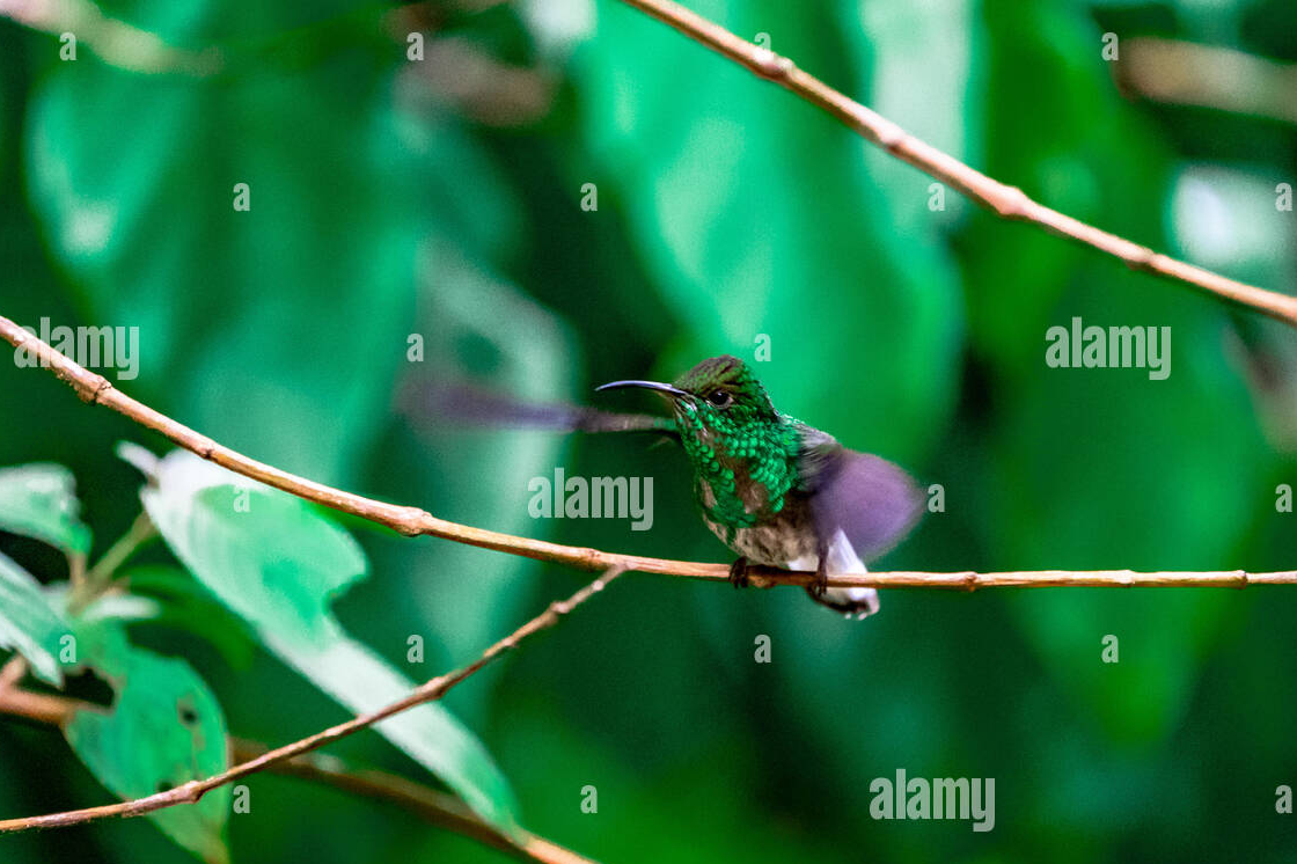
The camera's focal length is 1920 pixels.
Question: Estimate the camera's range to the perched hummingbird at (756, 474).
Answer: 287 millimetres

